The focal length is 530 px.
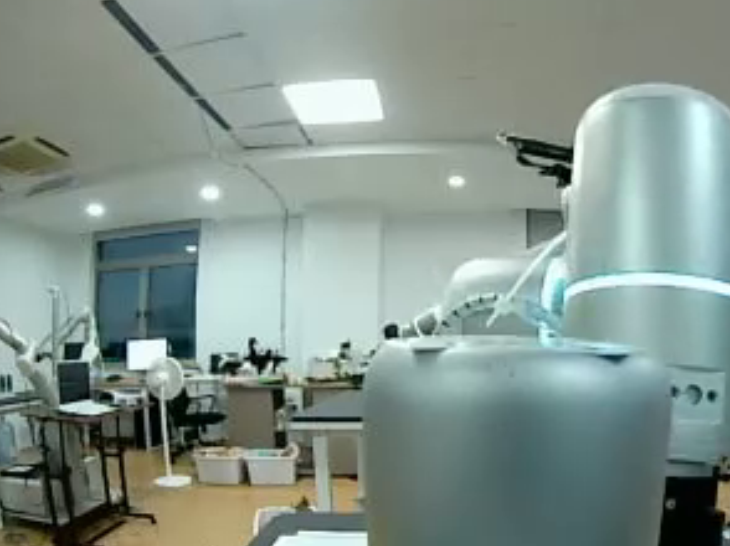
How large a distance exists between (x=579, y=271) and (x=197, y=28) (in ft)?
8.981

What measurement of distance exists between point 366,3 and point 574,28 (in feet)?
3.400

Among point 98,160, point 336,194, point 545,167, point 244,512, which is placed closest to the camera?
point 545,167

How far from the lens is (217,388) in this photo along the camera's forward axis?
16.952 ft

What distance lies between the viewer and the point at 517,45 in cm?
261.1

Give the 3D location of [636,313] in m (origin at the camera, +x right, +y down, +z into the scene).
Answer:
(0.113, 0.015, 0.199)

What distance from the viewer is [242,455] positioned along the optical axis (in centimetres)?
382.1

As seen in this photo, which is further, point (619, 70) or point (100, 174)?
point (100, 174)

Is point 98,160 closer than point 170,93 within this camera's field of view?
No

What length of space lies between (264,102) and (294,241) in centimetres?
252.0

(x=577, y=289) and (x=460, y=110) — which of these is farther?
(x=460, y=110)

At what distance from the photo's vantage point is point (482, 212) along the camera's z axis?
5416 mm

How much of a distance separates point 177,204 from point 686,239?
5616mm

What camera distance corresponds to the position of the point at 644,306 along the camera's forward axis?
0.651 ft

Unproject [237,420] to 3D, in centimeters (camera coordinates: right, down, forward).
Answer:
(-111.1, 116.3, 420.4)

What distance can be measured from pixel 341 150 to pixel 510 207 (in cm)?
215.9

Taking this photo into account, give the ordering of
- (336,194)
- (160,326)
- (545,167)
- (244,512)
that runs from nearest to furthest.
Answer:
(545,167) → (244,512) → (336,194) → (160,326)

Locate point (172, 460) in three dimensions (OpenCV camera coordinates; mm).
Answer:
(-1921, 1633, 4566)

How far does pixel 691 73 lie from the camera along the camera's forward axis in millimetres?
2488

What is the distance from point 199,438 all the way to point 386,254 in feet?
8.751

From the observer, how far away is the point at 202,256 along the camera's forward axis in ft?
19.519

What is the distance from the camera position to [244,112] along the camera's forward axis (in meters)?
3.531

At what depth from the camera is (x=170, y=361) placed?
407.4cm
